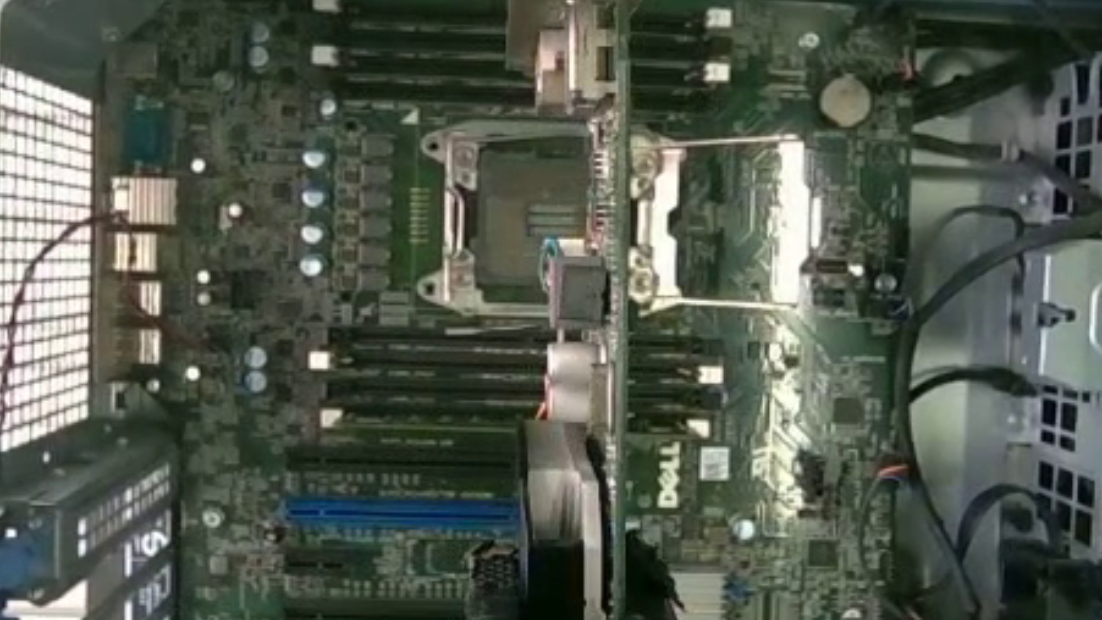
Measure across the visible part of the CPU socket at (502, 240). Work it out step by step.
Actual size ≈ 7.6 cm
Endpoints: (501, 316), (505, 121)
Size in pixels = √((505 - 501)² + (316 - 121)²) = 195 px
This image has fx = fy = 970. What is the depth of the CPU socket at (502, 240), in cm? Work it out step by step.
Distance = focal length · actual size / size in pixels = 970 · 7.6 / 195 = 37.8 cm
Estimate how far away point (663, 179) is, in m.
0.368
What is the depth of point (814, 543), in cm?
38.6
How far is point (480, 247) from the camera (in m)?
0.375
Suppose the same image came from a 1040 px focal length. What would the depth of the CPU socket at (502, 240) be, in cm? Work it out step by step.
Distance = focal length · actual size / size in pixels = 1040 · 7.6 / 195 = 40.5 cm
